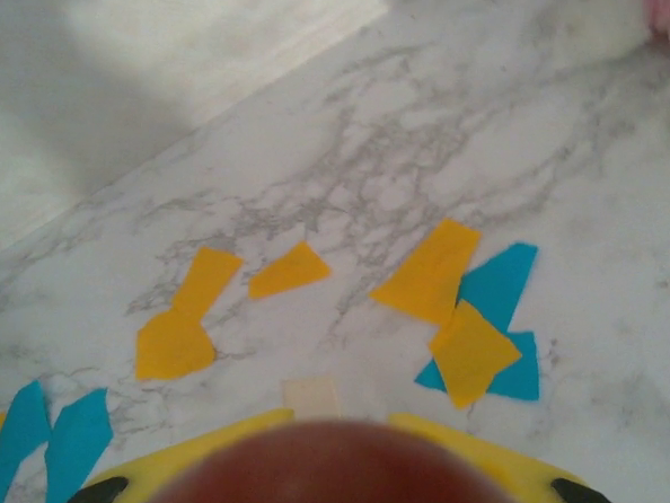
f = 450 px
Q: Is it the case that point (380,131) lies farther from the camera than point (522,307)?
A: yep
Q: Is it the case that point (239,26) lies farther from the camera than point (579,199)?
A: yep
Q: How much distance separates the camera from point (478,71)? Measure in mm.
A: 358
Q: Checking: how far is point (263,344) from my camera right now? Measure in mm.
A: 321
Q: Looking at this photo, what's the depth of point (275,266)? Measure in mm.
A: 347
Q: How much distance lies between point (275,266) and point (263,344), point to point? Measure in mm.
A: 62
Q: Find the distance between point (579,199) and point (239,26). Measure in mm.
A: 314
